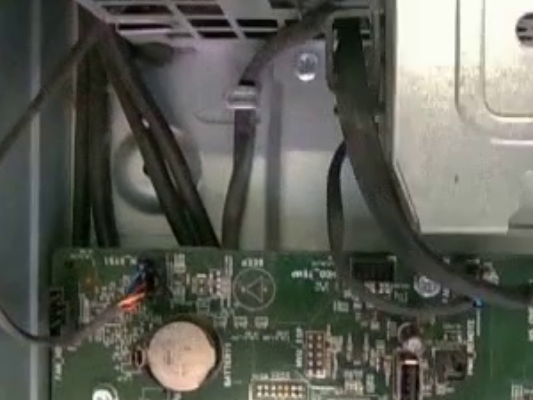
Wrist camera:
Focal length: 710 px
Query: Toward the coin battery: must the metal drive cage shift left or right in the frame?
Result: left
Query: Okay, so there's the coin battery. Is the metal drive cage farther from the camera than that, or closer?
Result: closer
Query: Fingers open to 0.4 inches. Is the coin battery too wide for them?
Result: yes
